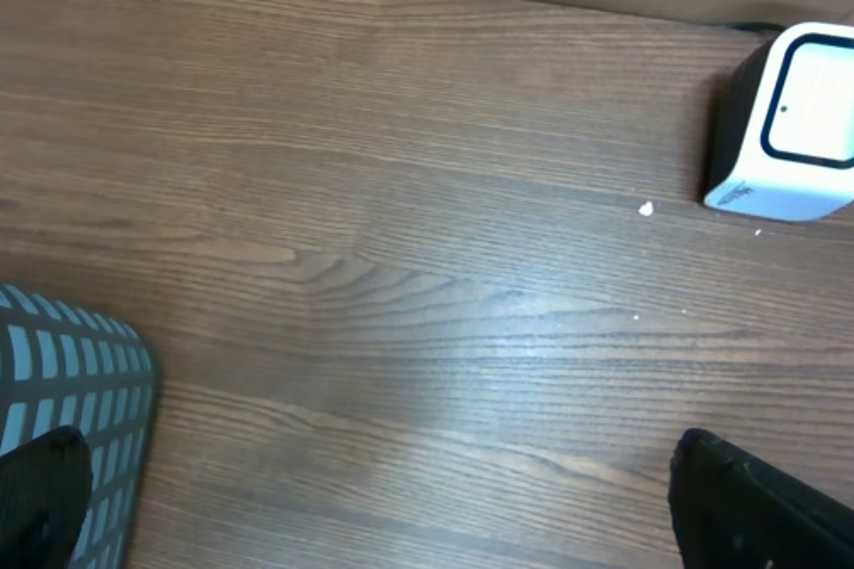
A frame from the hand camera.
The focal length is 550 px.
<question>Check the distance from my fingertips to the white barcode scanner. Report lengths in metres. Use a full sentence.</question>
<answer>The white barcode scanner lies roughly 0.444 m from the fingertips.</answer>
